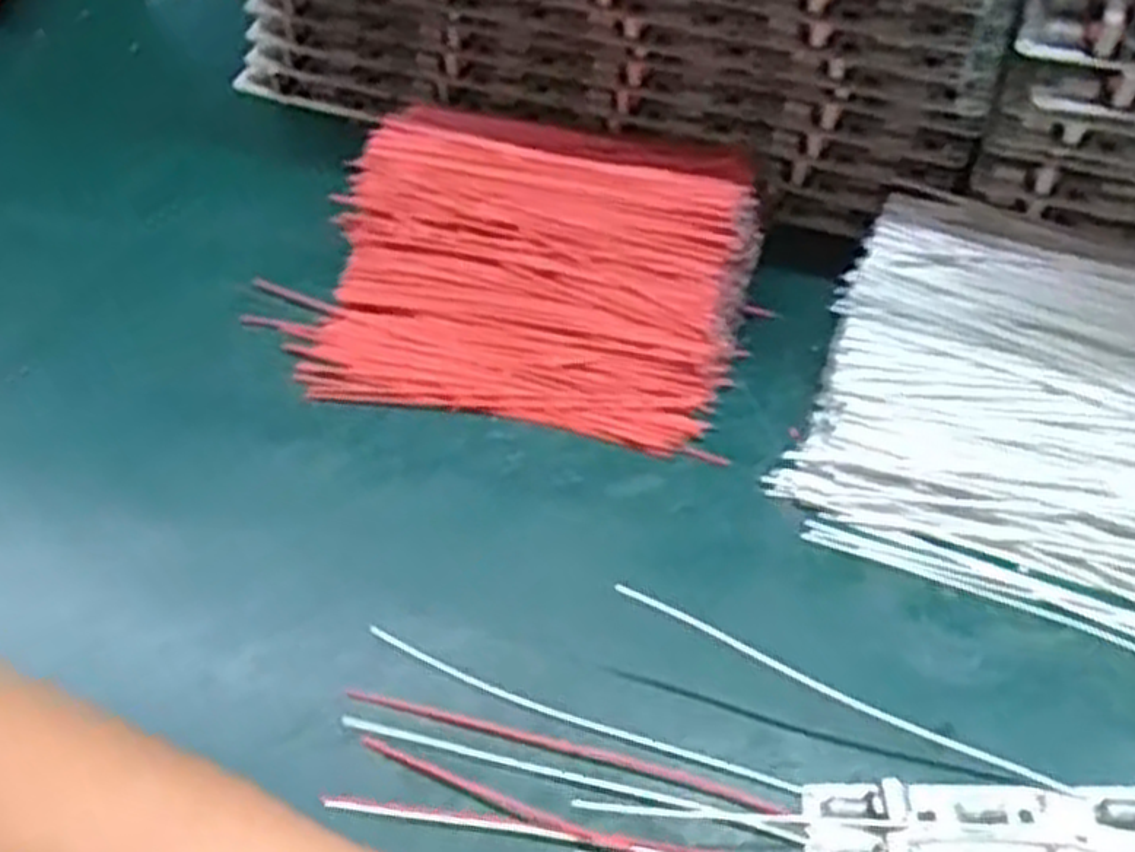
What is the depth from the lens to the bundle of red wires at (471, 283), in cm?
44.0
